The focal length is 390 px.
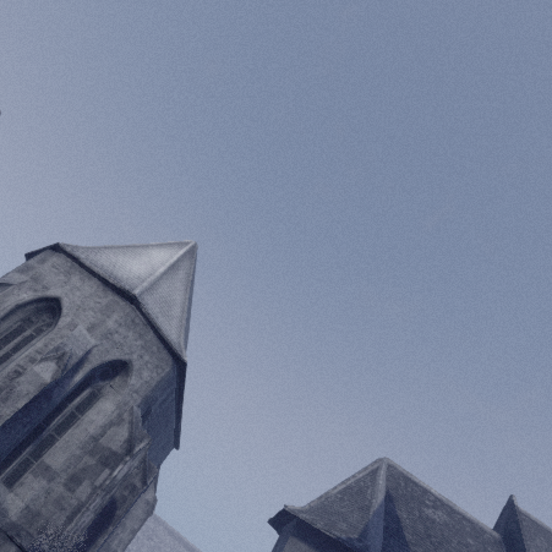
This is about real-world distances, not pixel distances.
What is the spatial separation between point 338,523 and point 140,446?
8.50m

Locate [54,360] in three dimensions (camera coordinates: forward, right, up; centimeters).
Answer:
(957, -497, -184)

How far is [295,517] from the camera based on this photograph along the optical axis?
16.3 m

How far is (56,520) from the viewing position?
10100 millimetres

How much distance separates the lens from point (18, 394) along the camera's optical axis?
9.09 meters

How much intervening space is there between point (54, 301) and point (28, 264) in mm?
1487

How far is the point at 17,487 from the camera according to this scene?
10333mm

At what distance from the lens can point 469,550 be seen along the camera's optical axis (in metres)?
16.1

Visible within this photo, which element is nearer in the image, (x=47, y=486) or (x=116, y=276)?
(x=47, y=486)

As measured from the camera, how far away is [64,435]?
11.1m

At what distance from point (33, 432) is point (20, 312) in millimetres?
3073

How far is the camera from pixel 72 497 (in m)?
10.4

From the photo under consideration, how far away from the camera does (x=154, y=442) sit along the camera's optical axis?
16718 mm

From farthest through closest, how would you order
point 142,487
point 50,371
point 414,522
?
point 414,522 → point 142,487 → point 50,371

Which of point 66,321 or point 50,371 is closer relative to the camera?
point 50,371

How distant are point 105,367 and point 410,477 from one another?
47.9ft

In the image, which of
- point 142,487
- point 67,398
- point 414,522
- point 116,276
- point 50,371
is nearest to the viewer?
point 50,371

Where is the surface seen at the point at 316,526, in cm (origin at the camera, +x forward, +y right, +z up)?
(1475, 154, -878)

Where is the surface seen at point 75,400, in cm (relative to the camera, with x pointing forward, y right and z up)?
(1134, -530, -324)

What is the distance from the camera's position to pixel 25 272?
11656 millimetres

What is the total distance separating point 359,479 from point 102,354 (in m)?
12.4

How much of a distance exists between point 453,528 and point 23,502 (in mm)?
15770

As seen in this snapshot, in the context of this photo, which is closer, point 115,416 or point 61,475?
point 61,475
